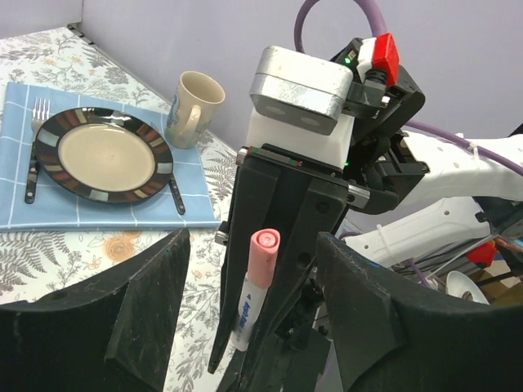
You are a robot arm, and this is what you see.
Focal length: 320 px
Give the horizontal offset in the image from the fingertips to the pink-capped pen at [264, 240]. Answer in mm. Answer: right: 5 millimeters
